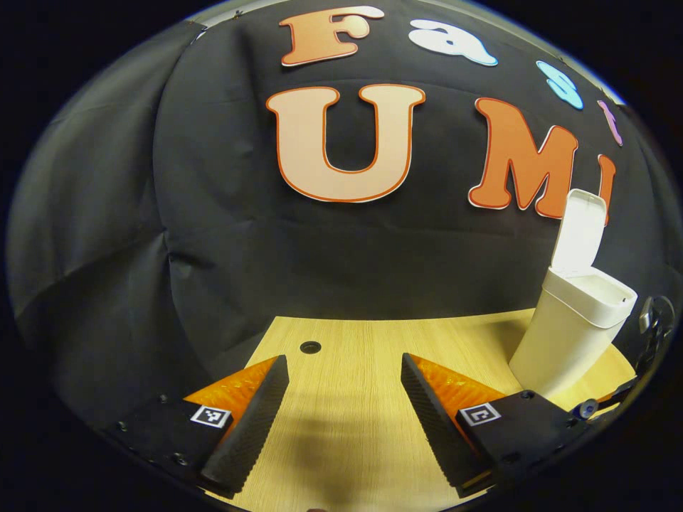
distance from camera to pixel (377, 102) (mm)	383
pixel (529, 313)-pixel (456, 208) closer to camera	pixel (456, 208)
distance from camera to the light wood-grain bench near (358, 356) (mm)	532
pixel (514, 160) camera distance (mm)	371
excess range of pixel (462, 241) relative to pixel (158, 276) (mm)	126
the light wood-grain bench near (358, 356) ↔ pixel (514, 160) distance (mm)	675
pixel (496, 252) camera distance (mm)	508
